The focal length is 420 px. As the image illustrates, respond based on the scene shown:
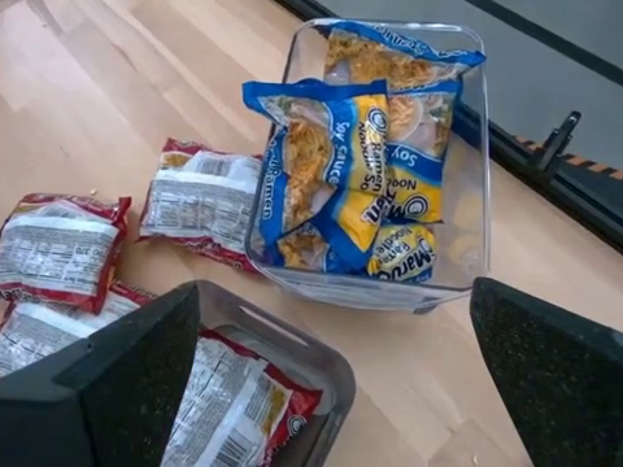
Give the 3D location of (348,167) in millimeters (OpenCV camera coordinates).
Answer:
(24, -44, 284)

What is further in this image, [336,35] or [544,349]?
[336,35]

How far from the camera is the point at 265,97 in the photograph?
0.949 ft

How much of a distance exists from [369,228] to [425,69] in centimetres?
14.5

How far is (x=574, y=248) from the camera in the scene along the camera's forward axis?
36.7 centimetres

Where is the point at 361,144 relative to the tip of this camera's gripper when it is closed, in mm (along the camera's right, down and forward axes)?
(27, -79, 178)

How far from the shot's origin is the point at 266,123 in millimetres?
445

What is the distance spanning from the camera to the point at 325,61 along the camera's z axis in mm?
366

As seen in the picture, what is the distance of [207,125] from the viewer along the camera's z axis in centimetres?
44.9

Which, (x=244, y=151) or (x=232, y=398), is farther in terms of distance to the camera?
(x=244, y=151)

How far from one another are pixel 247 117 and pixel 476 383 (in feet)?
1.095

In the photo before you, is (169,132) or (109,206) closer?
(109,206)

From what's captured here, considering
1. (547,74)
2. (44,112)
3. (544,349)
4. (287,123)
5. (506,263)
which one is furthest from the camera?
(547,74)

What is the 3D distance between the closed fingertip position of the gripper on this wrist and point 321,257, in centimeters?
19.4

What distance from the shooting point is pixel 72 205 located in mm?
374

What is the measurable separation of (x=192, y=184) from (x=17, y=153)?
236 millimetres

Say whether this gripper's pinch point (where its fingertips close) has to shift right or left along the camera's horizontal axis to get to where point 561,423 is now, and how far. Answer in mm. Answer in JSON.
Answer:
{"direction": "right", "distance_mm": 38}

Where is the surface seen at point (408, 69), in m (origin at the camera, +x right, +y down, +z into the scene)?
(0.078, -0.134, 0.345)

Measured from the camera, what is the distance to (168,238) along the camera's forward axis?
36.2cm

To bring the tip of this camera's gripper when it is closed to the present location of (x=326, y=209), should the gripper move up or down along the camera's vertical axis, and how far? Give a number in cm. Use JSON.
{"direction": "up", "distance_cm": 3.5}

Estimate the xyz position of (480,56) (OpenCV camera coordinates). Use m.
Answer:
(0.127, -0.134, 0.320)

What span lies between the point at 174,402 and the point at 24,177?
44.9 cm

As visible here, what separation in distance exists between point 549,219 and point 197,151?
0.326 metres

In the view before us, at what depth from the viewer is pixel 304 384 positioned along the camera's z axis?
32.3 cm

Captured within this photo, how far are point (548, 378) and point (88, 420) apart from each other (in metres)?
0.079

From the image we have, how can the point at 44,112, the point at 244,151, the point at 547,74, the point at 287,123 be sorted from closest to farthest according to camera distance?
the point at 287,123 → the point at 244,151 → the point at 44,112 → the point at 547,74

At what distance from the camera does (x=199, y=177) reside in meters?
0.370
